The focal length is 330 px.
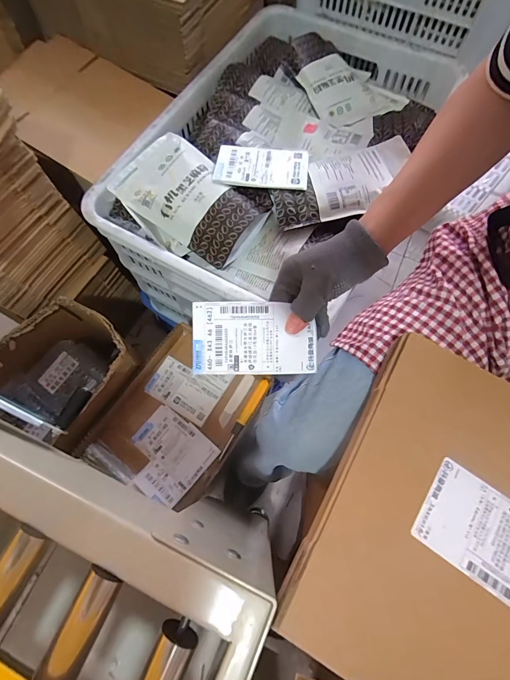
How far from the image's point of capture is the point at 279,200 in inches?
18.68

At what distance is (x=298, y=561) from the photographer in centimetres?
28.5

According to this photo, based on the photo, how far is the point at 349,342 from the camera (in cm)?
41.2

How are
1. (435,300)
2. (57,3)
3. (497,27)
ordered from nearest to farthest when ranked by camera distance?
(435,300), (497,27), (57,3)

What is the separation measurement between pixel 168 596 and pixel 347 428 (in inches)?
8.74

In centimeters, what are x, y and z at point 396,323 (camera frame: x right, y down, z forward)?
(16.5, -1.9, 39.1)

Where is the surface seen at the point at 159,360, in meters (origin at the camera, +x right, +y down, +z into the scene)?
(-0.182, 0.038, 0.639)

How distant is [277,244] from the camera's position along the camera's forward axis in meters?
0.483

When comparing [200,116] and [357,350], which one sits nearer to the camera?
[357,350]

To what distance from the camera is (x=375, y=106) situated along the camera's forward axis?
0.597m

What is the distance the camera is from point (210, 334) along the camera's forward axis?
35.5 cm

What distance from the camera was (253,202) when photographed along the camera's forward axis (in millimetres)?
481

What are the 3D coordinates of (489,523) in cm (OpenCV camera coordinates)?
(20.2, 15.8, 28.8)

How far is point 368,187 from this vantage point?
47.7cm

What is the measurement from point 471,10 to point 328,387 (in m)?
0.686

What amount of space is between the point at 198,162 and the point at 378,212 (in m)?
0.307

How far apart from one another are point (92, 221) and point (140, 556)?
0.449 metres

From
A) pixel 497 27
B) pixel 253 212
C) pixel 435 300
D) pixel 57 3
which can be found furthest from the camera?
pixel 57 3

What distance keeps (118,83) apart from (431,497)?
0.841 meters

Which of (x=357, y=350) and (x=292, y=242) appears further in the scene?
(x=292, y=242)

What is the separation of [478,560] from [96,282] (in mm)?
762

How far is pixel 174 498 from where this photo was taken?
21.63 inches
